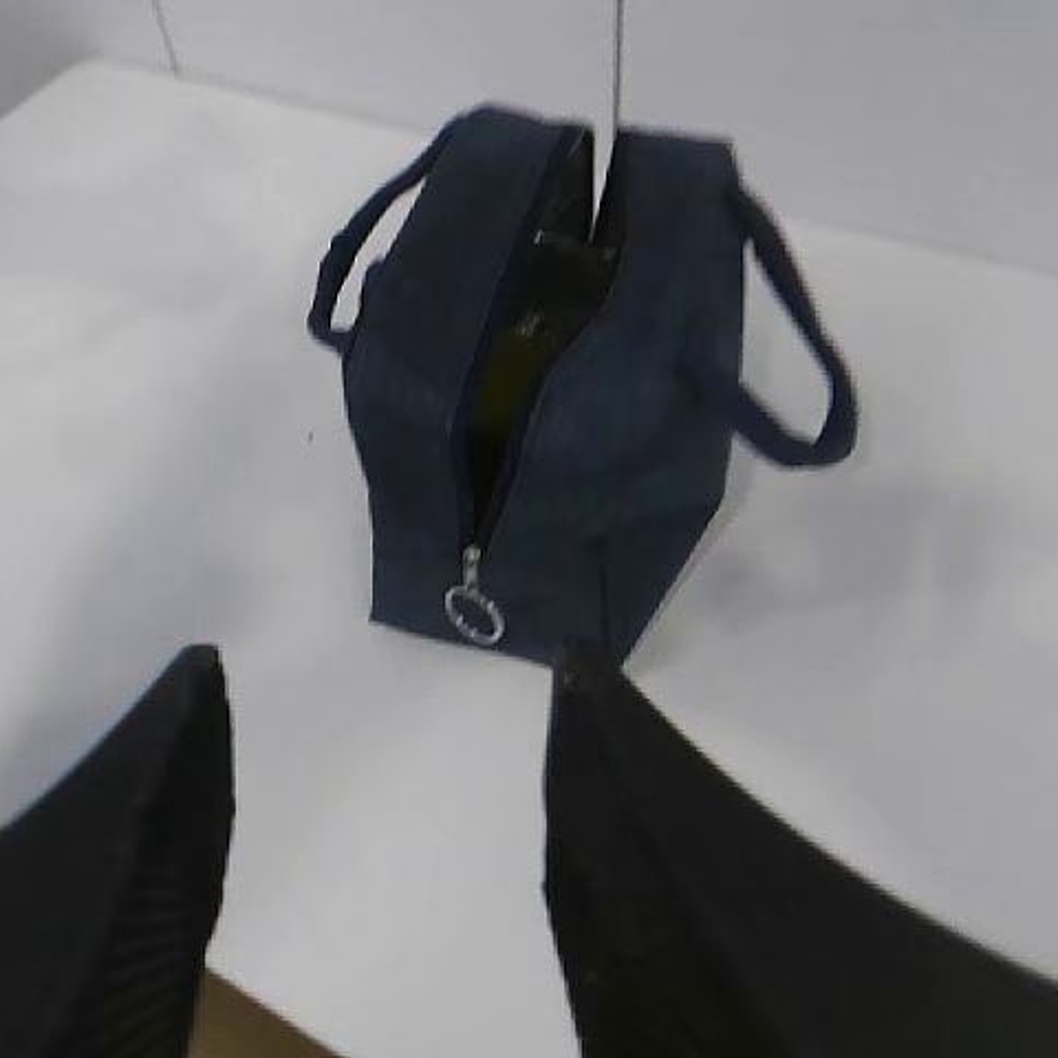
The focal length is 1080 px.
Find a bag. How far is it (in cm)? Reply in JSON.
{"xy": [549, 402], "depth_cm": 40.0}
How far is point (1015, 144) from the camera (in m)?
0.604
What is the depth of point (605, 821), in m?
0.093
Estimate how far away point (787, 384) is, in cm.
63.0
